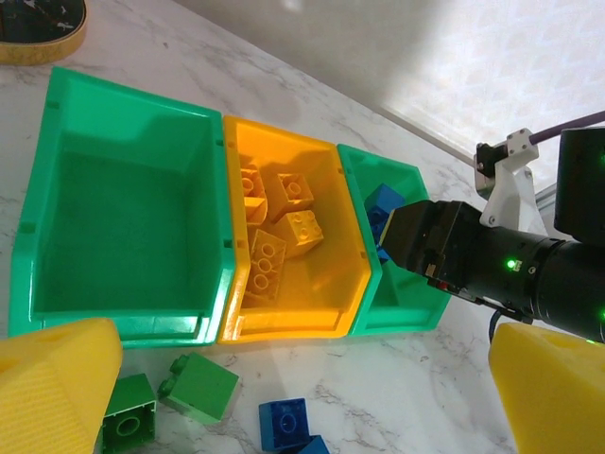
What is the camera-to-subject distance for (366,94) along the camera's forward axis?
615mm

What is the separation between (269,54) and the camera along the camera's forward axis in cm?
53.1

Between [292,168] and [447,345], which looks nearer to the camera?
[292,168]

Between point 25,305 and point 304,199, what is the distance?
233 mm

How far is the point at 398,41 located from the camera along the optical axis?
0.538 m

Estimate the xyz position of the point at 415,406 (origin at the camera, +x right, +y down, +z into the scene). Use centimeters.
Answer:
(11.5, 18.2, 36.9)

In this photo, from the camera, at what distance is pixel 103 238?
0.936 feet

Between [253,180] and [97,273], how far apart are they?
15.1 cm

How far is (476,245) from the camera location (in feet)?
0.887

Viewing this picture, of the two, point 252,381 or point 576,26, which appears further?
point 576,26

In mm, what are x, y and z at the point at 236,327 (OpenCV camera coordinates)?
(-46, 74, 266)

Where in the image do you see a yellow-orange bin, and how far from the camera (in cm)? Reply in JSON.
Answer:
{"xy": [284, 142], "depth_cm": 34.1}

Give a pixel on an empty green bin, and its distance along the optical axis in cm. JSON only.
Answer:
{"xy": [132, 95], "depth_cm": 26.8}

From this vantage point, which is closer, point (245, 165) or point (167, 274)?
point (167, 274)

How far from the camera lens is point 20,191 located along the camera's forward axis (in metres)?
0.273

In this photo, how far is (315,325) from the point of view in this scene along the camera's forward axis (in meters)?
0.307

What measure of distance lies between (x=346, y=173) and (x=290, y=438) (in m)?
0.230

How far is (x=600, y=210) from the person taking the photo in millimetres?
192

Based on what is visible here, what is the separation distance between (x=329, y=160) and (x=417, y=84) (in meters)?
0.332
